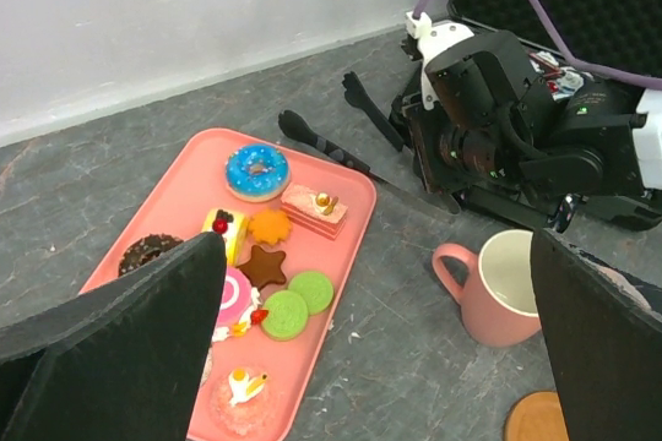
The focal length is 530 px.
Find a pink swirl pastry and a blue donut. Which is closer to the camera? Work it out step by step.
Pink swirl pastry: pixel (238, 304), depth ≈ 46.1 cm
Blue donut: pixel (256, 165), depth ≈ 56.7 cm
Depths: 46.1 < 56.7
Closer: pink swirl pastry
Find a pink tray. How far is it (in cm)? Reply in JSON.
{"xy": [191, 192], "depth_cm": 56.2}
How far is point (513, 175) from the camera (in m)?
0.408
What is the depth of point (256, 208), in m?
0.561
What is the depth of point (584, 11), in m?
0.722
